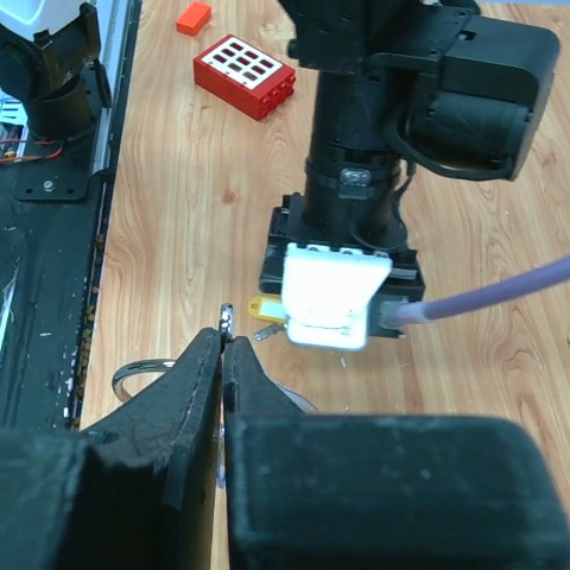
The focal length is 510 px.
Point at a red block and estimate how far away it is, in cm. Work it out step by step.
Pixel: (236, 71)
Endpoints: (204, 52), (284, 100)
Span in the image = sqrt((284 - 204)**2 + (100 - 52)**2) = 93 px
True span ~ 10.6 cm
Depth = focal length * true span / span in the image = 510 * 10.6 / 93 = 58.1 cm
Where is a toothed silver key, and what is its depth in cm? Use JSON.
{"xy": [265, 333], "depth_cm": 43.5}
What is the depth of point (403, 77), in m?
0.255
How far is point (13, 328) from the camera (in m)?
0.429
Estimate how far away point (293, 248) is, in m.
0.315
